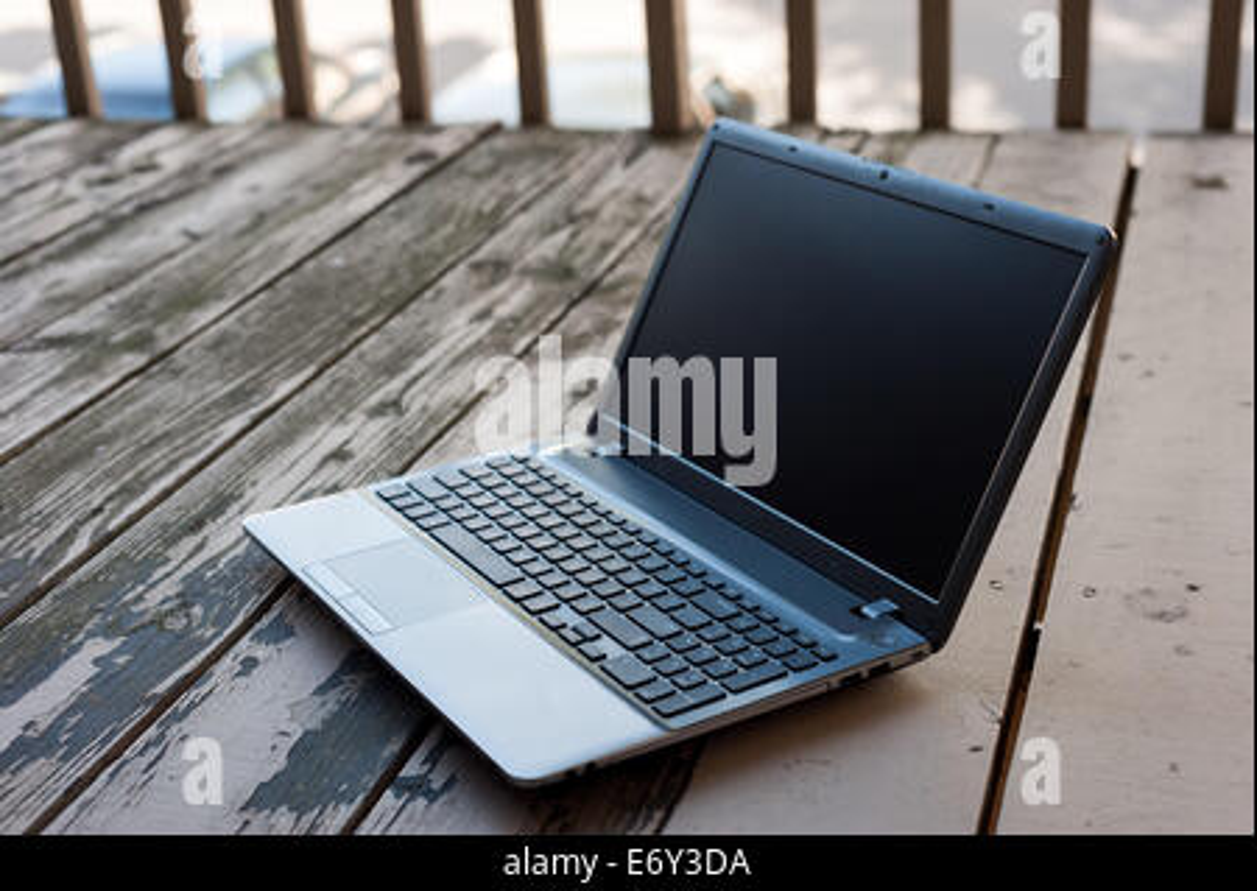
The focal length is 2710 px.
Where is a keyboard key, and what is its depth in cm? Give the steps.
Location: (476, 554)
Edge pixels: (437, 529), (518, 579)
Apparent span = √((518 − 437)² + (579 − 529)²) = 95 px
Actual span ≈ 5.2 cm
Distance = focal length × actual span ÷ apparent span = 2710 × 5.2 ÷ 95 = 148.3 cm
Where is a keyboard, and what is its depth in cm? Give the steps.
Location: (604, 585)
Edge pixels: (392, 484), (777, 680)
Apparent span = √((777 − 392)² + (680 − 484)²) = 432 px
Actual span ≈ 23.0 cm
Distance = focal length × actual span ÷ apparent span = 2710 × 23.0 ÷ 432 = 144.3 cm
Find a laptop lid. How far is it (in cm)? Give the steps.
Location: (850, 361)
Edge pixels: (660, 255), (1023, 456)
Apparent span = √((1023 − 660)² + (456 − 255)²) = 415 px
Actual span ≈ 22.2 cm
Distance = focal length × actual span ÷ apparent span = 2710 × 22.2 ÷ 415 = 145.0 cm
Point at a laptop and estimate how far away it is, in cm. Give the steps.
Location: (724, 473)
Edge pixels: (406, 682), (1101, 230)
Apparent span = √((1101 − 406)² + (682 − 230)²) = 829 px
Actual span ≈ 44.2 cm
Distance = focal length × actual span ÷ apparent span = 2710 × 44.2 ÷ 829 = 144.5 cm
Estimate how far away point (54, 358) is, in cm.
198.0
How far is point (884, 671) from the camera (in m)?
1.395
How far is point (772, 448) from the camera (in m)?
1.488
